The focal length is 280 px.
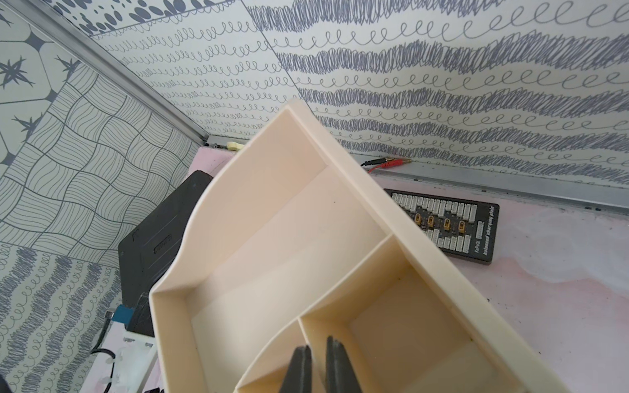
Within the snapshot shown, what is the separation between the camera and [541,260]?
0.31 metres

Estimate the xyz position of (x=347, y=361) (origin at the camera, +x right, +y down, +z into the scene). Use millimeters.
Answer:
(10, 46, 84)

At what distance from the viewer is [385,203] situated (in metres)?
0.10

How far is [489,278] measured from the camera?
1.055ft

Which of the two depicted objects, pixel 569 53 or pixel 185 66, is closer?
pixel 569 53

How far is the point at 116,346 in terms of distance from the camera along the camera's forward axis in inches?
21.50

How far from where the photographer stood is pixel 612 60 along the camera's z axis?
202mm

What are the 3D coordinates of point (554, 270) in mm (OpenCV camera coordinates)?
(258, 75, 299)

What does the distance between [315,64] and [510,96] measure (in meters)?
0.20

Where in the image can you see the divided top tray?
[428,255]

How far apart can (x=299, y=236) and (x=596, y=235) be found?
0.33m

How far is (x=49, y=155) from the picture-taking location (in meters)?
0.49

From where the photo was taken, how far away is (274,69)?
36.6cm

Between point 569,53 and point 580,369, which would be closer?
point 569,53

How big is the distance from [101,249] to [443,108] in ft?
2.20

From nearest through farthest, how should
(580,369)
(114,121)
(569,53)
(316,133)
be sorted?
1. (316,133)
2. (569,53)
3. (580,369)
4. (114,121)

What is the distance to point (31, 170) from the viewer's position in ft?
1.55

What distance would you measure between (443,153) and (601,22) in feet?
0.68
